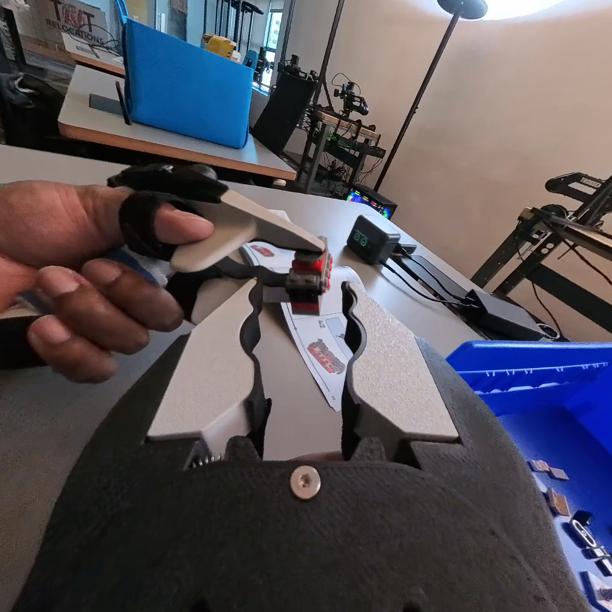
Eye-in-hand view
(1) what depth is the blue bin located at 546,397 at
I need it in centimeters. Leave out the unit.
Solution: 27.0
(2) How much distance separates the camera from point 367,181, in centimeters? Leave out the unit.
Solution: 315.1
(3) Compared to the build located at 309,278, how much farther from the lens is point 107,70, in centimeters? Leave out the unit.
Solution: 160.2
